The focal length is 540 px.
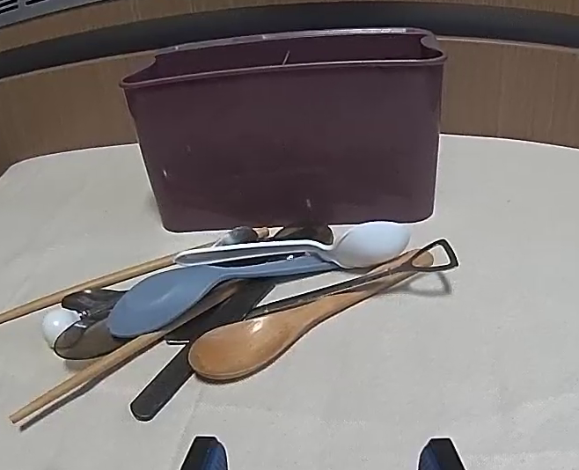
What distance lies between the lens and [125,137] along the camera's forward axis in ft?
1.632

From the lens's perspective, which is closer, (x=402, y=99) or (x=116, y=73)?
(x=402, y=99)

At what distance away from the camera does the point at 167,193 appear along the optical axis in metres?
0.340

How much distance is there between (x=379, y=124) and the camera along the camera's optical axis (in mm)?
301

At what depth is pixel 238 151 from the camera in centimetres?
31.9

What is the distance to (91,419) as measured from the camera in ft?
0.751

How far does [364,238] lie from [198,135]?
0.376 feet

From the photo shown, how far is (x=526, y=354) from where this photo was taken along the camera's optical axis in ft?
0.770

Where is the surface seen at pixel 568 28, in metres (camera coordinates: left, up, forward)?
(-0.219, 0.174, 0.374)

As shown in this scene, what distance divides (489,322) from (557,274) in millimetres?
62

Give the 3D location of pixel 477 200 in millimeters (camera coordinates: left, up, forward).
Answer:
(-126, 26, 353)

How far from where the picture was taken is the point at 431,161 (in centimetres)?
31.7

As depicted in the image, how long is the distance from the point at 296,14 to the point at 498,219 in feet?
0.744

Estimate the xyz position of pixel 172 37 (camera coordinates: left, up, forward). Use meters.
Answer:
(0.103, 0.175, 0.446)

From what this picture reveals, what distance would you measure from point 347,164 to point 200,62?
133 millimetres

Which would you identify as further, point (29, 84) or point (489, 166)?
point (29, 84)

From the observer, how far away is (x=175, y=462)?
0.205 m

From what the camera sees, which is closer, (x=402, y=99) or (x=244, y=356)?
(x=244, y=356)

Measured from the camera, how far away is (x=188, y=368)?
0.248 metres

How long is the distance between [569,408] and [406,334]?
0.086 meters

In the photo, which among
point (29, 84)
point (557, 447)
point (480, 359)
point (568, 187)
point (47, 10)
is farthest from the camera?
point (29, 84)

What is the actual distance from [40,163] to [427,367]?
0.432m

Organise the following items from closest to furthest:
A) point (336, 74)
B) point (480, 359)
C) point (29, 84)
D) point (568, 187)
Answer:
point (480, 359) < point (336, 74) < point (568, 187) < point (29, 84)
